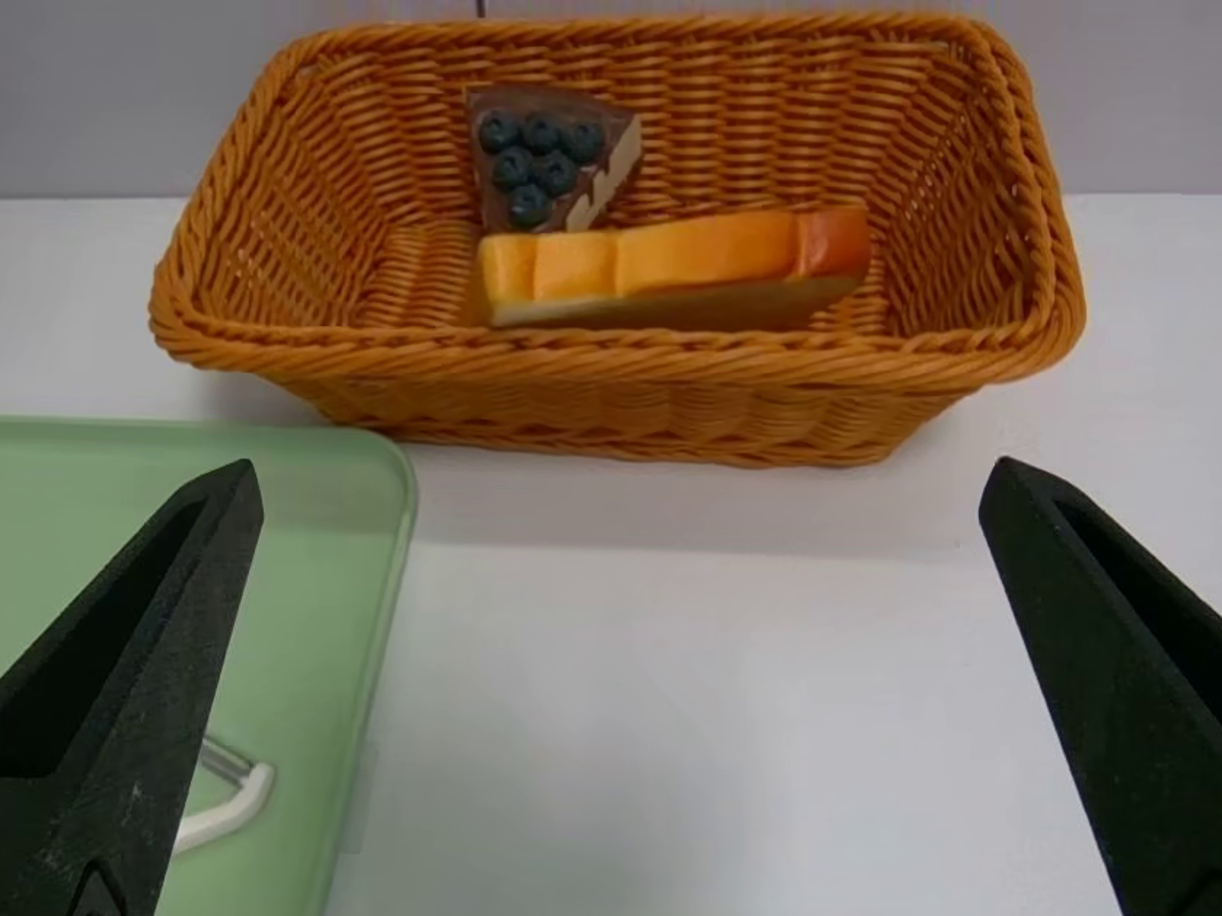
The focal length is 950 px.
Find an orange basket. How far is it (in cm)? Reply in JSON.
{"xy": [810, 111], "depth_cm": 39.7}
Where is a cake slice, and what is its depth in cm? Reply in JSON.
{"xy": [744, 271], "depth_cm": 28.4}
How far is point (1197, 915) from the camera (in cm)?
7.5
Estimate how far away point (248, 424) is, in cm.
39.8
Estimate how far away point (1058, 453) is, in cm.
35.3
